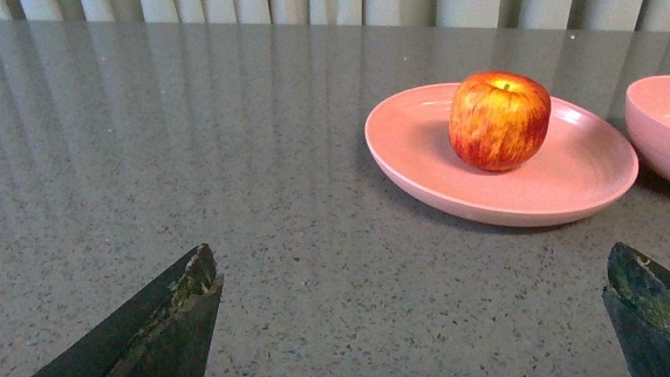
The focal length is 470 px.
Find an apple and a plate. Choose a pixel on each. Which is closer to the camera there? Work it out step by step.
Apple: pixel (500, 109), depth ≈ 30.7 cm
Plate: pixel (585, 168), depth ≈ 34.9 cm
Depths: 30.7 < 34.9
Closer to the camera: apple
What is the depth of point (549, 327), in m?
0.226
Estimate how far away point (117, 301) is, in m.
0.237
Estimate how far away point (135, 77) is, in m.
0.517
